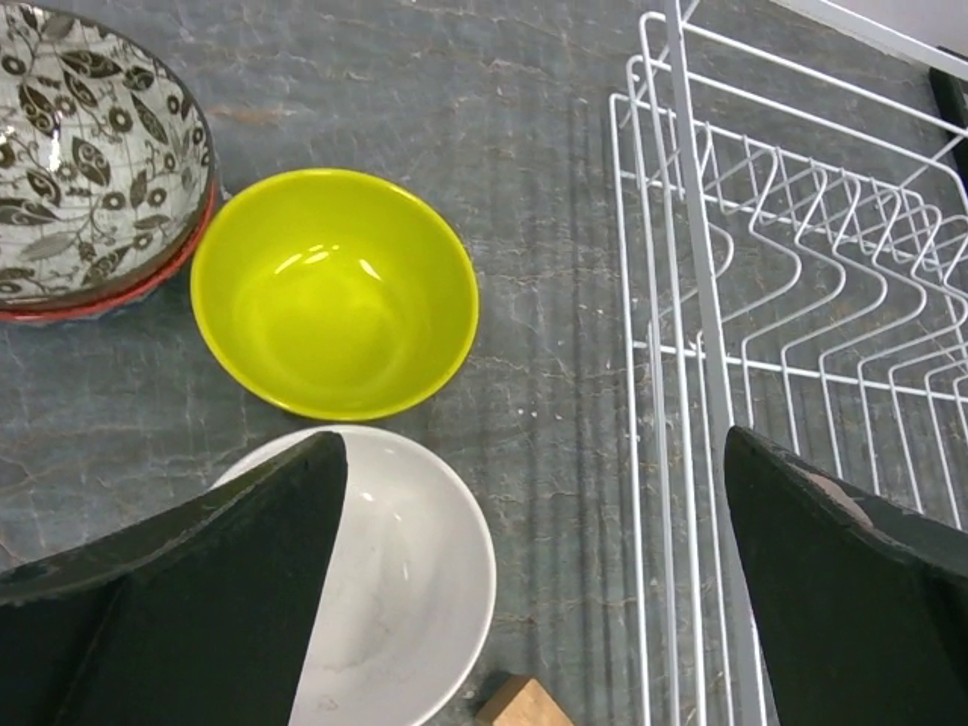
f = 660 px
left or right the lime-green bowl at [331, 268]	left
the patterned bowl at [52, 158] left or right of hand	left
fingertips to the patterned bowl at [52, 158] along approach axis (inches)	6.0
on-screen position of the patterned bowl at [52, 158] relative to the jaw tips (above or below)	above
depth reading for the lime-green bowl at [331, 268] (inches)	12.1
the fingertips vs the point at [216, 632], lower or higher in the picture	higher
